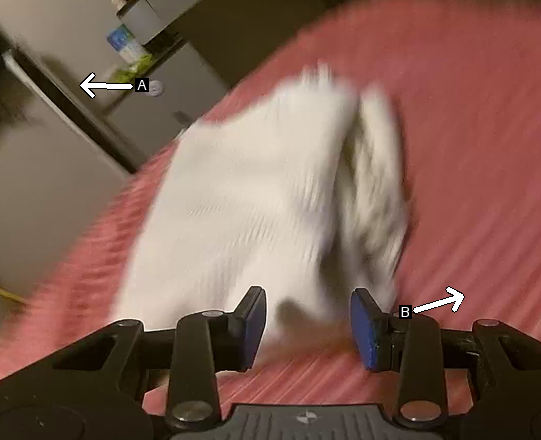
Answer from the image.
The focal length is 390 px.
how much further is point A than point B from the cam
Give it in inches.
50.3 inches
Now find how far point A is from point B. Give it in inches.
66.0 inches
